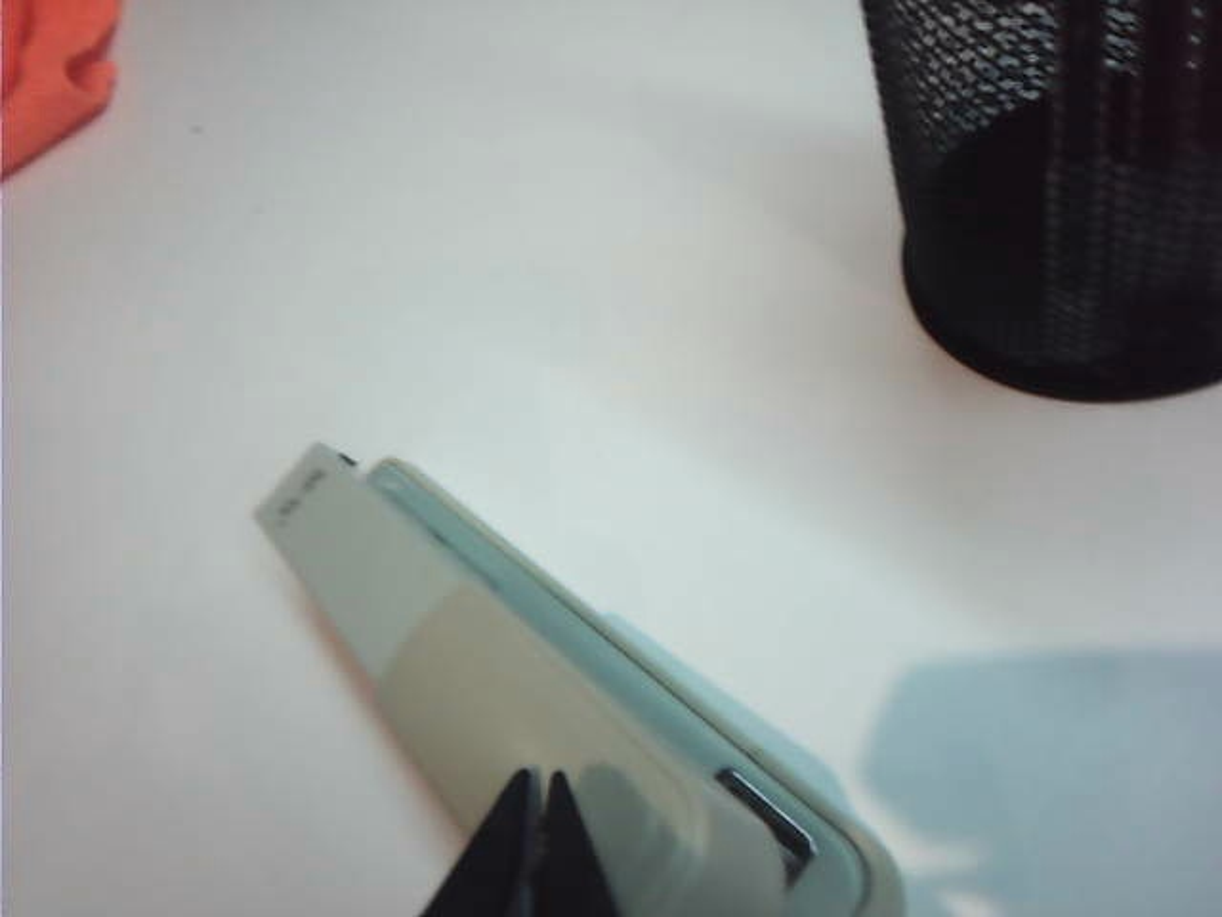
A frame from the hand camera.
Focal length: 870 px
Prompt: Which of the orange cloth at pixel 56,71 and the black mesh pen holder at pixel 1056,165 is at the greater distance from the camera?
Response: the orange cloth

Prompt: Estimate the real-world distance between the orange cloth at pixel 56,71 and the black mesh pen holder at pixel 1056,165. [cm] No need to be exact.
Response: 46 centimetres

